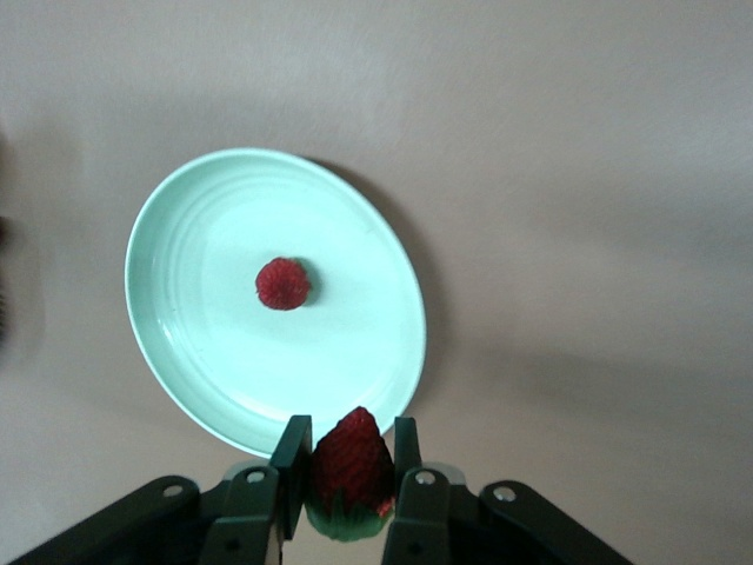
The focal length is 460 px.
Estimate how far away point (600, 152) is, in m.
0.22
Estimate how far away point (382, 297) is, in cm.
26.5
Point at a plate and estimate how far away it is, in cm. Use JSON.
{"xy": [188, 352], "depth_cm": 31.5}
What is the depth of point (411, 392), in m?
0.26
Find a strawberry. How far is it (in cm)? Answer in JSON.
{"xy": [351, 465], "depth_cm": 13.7}
